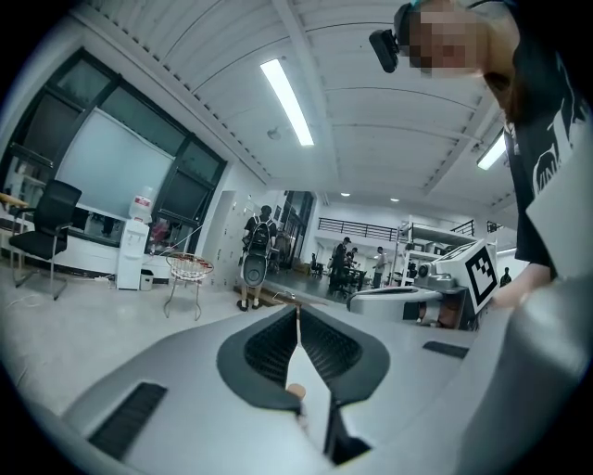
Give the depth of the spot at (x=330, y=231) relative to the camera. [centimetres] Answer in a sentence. The distance between the lens and the spot at (x=330, y=231) is 509.2 cm.
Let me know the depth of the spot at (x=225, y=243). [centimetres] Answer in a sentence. The estimated depth of the spot at (x=225, y=243) from the camera is 228.8 cm.
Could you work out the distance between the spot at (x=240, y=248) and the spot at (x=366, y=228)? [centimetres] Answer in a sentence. The Euclidean distance from the spot at (x=240, y=248) to the spot at (x=366, y=228) measures 428.1 cm.
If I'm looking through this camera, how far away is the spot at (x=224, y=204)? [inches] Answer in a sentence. From where the picture was taken, the spot at (x=224, y=204) is about 91.7 in away.
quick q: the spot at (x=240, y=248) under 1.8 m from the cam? nope
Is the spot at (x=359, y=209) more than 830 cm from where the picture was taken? nope
